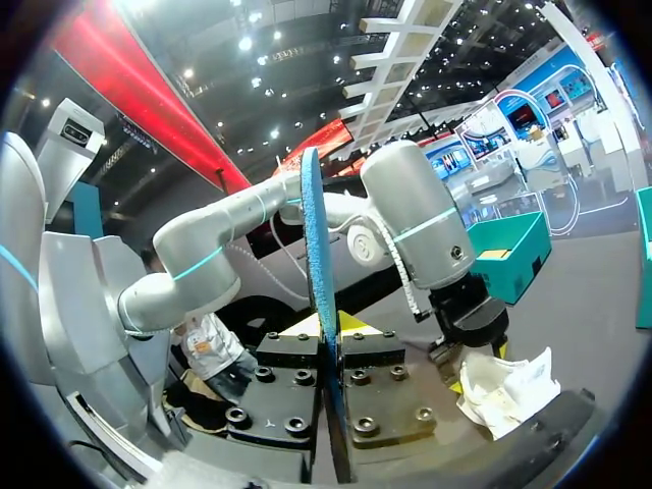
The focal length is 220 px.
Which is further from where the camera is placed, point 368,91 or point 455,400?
point 368,91

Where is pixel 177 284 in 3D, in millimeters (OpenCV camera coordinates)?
(-267, 87, 302)

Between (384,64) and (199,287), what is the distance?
7.236 m

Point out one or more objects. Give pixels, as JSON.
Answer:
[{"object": "shoe", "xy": [506, 383]}, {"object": "insole", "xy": [321, 295]}]

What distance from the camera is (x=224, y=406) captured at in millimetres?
1210

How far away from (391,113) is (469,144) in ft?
10.013

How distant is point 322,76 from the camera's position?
4.988m

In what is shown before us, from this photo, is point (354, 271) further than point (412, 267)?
Yes

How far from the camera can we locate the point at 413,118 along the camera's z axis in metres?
6.985

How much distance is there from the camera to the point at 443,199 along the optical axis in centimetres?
23.3

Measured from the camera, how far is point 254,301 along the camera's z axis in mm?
2597

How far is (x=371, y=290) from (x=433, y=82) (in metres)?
8.110

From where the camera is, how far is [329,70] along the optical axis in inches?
191.89

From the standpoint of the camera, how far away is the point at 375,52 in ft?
14.934

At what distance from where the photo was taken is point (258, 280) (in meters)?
2.578

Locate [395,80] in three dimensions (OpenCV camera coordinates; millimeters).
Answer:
(2163, -5111, 5637)

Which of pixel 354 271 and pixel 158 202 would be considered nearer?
pixel 354 271

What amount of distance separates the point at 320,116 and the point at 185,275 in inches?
288.80
